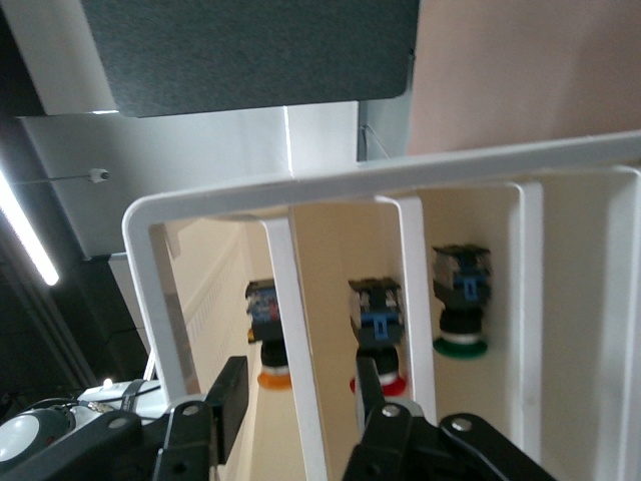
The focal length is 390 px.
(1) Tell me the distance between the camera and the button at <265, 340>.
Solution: Roughly 26.4 centimeters.
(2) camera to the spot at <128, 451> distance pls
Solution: Roughly 10.3 centimeters.
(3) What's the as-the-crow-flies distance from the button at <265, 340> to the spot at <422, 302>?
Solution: Roughly 11.3 centimeters.
